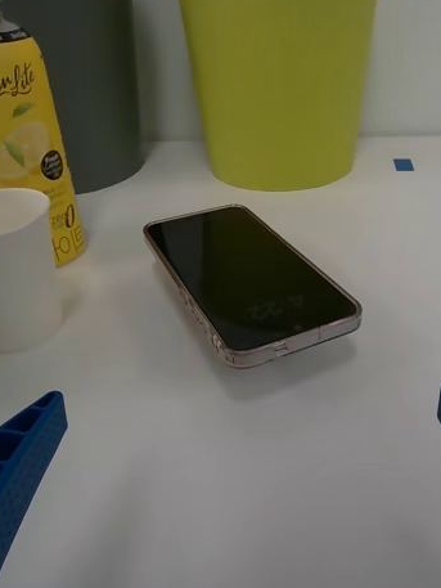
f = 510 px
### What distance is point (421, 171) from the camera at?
~0.505 m.

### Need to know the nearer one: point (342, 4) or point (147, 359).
Point (147, 359).

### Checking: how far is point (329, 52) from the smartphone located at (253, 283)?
~0.249 m.

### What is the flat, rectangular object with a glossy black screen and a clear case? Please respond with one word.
Smartphone

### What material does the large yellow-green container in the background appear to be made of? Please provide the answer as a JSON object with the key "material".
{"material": "plastic"}

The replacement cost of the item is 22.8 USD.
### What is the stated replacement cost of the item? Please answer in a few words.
22.8 USD

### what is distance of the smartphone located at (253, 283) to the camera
~0.289 m.

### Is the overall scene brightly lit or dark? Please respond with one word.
Bright

